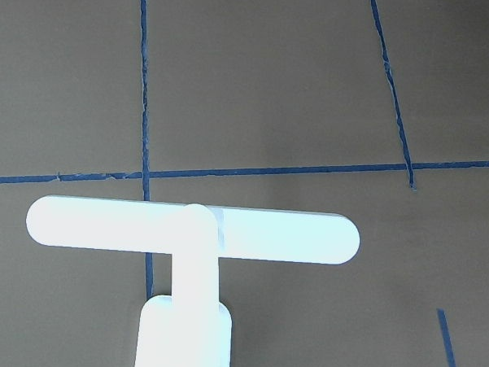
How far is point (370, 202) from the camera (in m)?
0.834
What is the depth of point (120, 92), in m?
0.889
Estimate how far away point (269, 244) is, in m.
0.463
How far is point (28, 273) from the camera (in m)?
0.774
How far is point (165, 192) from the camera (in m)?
0.822
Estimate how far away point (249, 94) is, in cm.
89.7
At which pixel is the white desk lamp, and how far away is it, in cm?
(183, 341), 42.3 cm
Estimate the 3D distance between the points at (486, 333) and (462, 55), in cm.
44.0
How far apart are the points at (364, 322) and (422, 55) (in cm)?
44.8
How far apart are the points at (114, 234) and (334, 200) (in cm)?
46.6
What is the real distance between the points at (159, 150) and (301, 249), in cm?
41.6
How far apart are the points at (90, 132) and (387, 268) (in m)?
0.475
